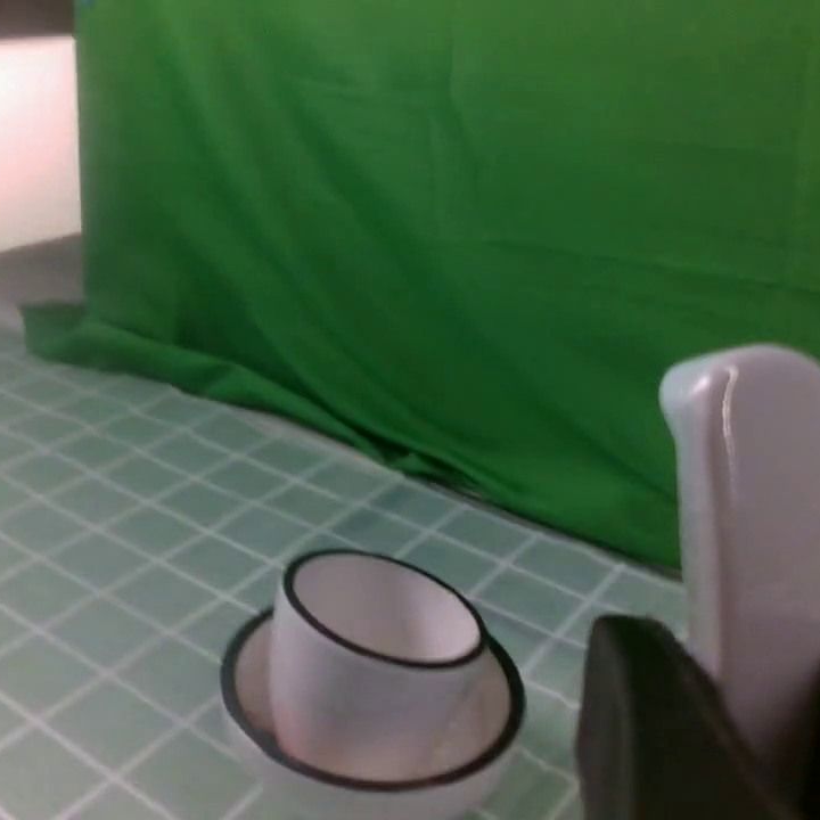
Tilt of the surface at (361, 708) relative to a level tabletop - 89 deg
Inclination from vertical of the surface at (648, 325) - 6 deg
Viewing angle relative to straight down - 65 deg
